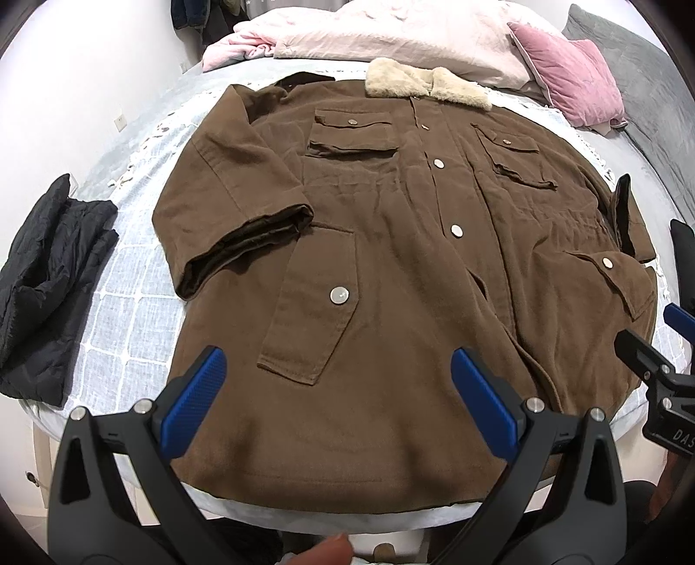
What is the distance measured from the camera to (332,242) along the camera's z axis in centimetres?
24.2

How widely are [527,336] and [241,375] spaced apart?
0.25 meters

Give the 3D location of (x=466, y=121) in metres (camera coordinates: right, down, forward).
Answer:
(0.232, -0.283, 0.374)

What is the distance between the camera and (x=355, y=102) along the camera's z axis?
38.4cm

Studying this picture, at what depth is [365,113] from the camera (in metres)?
0.36

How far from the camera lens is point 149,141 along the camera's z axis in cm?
40.0

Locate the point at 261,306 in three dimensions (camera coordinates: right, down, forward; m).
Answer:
(-0.063, 0.022, 0.221)

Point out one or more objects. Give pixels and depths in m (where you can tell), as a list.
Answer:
- folded black garment (48,283)
- large brown coat (391,244): 0.239 m
- cream fleece collar (428,85): 0.450 m

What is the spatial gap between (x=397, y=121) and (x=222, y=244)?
0.31 m

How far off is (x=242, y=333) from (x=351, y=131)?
0.29 meters

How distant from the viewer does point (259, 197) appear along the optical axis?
25.1 centimetres

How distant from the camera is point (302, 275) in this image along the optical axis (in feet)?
0.75

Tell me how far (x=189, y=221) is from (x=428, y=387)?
285 mm

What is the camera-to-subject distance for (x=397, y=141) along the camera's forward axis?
0.32m

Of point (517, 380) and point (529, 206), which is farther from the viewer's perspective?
point (529, 206)

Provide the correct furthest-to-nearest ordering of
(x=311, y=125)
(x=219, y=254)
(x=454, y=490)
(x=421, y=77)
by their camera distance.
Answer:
(x=421, y=77) > (x=311, y=125) > (x=219, y=254) > (x=454, y=490)

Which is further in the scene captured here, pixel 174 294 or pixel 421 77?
pixel 421 77

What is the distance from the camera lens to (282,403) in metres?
0.18
